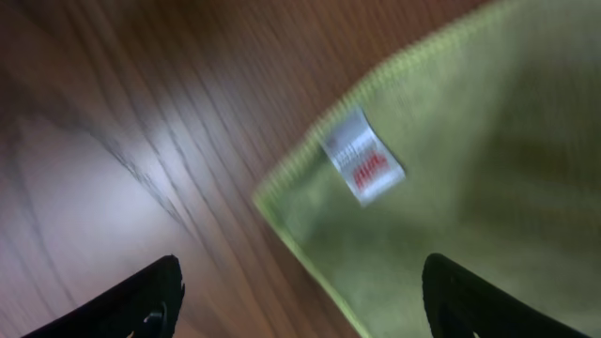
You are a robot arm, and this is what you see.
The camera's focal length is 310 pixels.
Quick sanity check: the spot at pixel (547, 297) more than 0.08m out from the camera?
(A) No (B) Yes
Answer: B
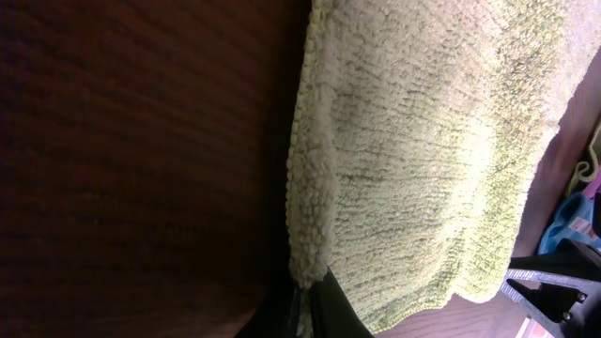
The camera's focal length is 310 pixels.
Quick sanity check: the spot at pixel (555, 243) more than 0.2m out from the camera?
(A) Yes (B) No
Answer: A
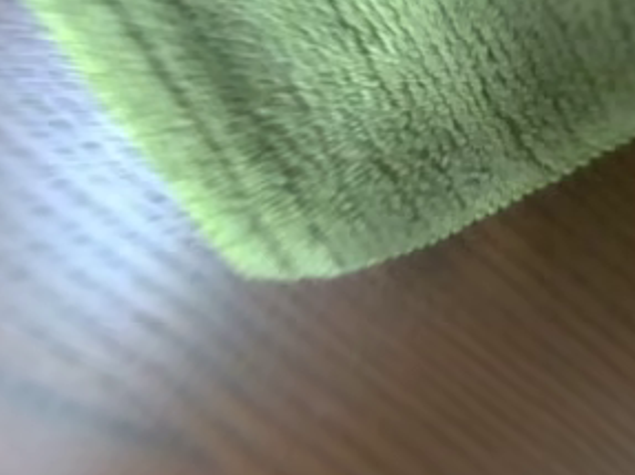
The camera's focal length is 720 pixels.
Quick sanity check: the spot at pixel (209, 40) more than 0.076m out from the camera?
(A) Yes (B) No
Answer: A
